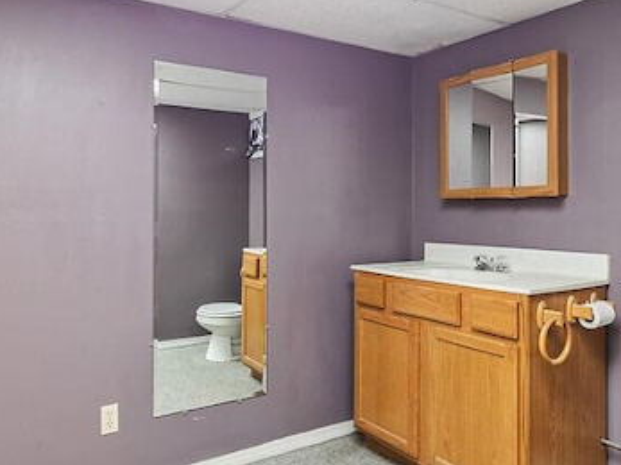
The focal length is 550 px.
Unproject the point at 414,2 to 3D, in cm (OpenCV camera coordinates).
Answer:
(45, -101, 242)

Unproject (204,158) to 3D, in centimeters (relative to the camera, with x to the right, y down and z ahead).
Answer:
(-51, -36, 261)

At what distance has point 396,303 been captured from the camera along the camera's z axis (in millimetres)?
2679

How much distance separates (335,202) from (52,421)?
5.51ft

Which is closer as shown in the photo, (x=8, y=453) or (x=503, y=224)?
(x=8, y=453)

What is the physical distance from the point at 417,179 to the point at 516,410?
1486mm

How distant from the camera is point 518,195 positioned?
2.66 metres

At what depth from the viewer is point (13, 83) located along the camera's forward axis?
2.04 meters

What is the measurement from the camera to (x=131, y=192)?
234cm

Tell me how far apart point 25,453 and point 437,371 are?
5.60 feet

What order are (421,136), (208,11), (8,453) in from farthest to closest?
(421,136) > (208,11) > (8,453)

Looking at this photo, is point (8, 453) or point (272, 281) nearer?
point (8, 453)

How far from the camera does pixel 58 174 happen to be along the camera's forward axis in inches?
84.7

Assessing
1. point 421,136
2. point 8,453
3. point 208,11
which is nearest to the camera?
point 8,453

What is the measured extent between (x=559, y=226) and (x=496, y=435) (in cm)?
97

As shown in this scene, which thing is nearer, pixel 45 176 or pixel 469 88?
pixel 45 176

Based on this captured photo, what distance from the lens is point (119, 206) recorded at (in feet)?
7.57

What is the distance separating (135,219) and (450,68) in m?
1.88

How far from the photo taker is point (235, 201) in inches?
107

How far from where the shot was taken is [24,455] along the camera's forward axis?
2.13 metres

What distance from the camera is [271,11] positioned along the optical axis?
2.50 meters

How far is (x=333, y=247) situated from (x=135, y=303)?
43.7 inches

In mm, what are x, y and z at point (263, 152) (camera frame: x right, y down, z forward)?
(-238, -402, 2750)
